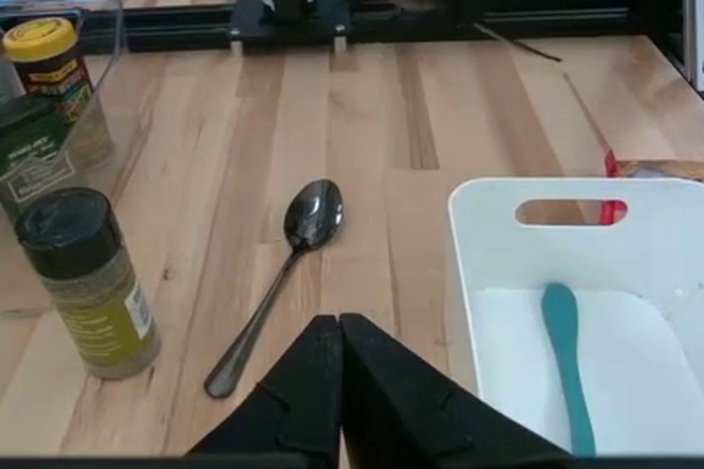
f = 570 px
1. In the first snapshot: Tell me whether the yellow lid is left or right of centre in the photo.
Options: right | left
left
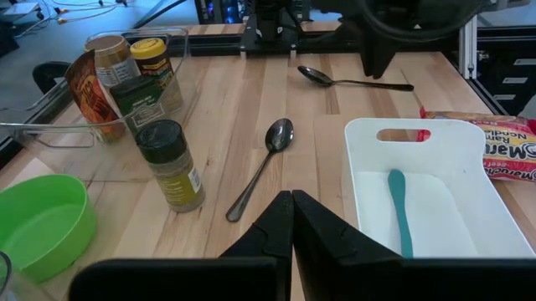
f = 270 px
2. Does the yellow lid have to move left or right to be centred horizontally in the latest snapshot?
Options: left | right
right
